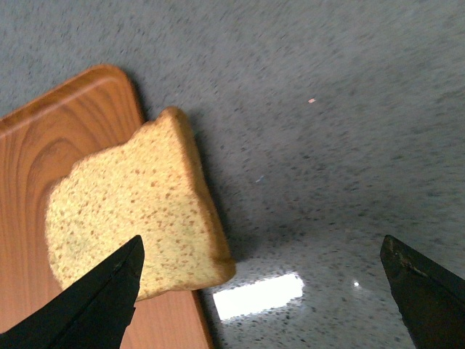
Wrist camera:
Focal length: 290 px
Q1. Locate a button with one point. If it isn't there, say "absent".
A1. absent

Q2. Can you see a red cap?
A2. No.

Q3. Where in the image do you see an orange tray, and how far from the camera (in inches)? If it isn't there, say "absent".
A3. [51, 145], 9.8 in

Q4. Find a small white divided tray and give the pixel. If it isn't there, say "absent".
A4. absent

